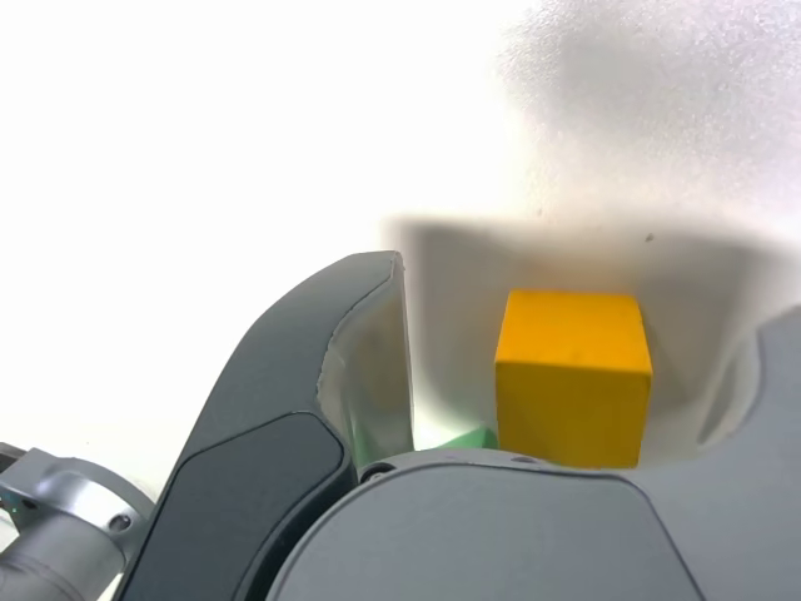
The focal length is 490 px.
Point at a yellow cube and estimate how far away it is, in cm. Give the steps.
Pixel: (571, 357)
Opposite edges: (496, 377), (650, 382)
Apparent size = √((650 - 496)² + (382 - 377)²) = 154 px
Actual size ≈ 3.9 cm
Distance from the camera = focal length × actual size / apparent size = 490 × 3.9 / 154 = 12.4 cm
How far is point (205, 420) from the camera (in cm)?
7.6
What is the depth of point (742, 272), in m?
0.141
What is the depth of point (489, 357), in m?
0.184
